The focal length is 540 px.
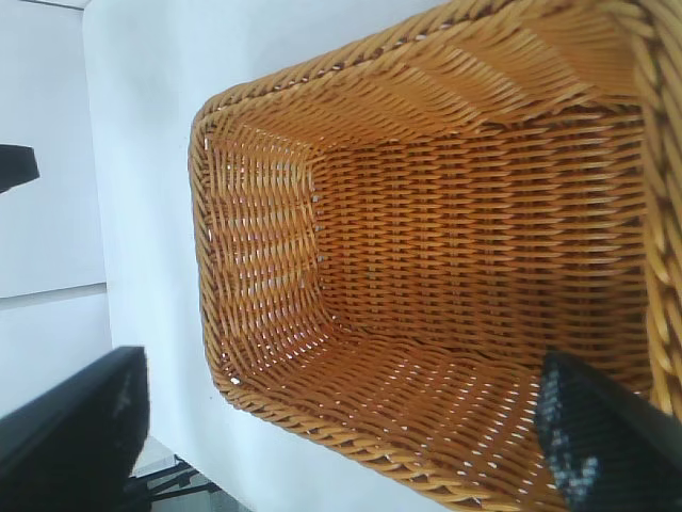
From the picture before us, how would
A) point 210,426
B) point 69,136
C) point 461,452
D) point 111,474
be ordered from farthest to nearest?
point 69,136 > point 210,426 > point 461,452 > point 111,474

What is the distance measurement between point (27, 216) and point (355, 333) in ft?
1.96

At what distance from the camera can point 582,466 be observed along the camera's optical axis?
0.339ft

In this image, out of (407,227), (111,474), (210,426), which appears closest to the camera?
(111,474)

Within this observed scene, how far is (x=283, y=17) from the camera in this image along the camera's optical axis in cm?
40.4

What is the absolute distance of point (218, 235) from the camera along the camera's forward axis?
1.165 feet

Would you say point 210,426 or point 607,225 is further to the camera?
point 210,426

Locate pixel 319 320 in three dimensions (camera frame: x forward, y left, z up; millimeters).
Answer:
(383, 18, -54)

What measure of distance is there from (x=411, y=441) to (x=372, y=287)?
0.386 feet

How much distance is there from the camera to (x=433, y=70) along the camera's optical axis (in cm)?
22.5

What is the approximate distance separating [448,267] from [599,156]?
0.317ft

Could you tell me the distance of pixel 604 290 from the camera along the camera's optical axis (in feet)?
0.80

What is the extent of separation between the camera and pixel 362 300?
1.165 feet

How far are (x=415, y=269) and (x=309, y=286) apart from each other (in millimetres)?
94

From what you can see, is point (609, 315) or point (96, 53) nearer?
point (609, 315)

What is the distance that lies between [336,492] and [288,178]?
9.20 inches

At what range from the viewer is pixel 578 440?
0.343 feet

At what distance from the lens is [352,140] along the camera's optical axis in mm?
339

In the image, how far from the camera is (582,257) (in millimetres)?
251

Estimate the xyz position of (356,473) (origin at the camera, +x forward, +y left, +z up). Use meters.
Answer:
(0.390, -0.009, -0.162)

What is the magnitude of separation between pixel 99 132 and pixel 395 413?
617 millimetres

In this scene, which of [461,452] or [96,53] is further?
[96,53]

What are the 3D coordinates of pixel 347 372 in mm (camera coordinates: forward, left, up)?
(324, -2, -76)
